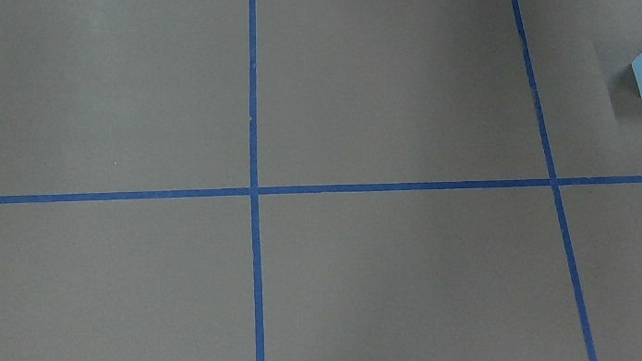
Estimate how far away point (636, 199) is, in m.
0.851
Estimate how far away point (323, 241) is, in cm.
81.1
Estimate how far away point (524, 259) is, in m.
0.812
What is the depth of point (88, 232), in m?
0.804
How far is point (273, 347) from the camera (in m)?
0.753
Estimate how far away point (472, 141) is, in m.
0.880
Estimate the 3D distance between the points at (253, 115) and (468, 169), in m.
0.301
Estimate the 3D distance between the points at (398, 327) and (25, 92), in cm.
58.2
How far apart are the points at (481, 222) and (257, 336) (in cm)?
32.1
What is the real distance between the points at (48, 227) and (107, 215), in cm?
7.3
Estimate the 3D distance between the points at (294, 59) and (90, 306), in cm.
42.1
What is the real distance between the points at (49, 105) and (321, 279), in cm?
43.4
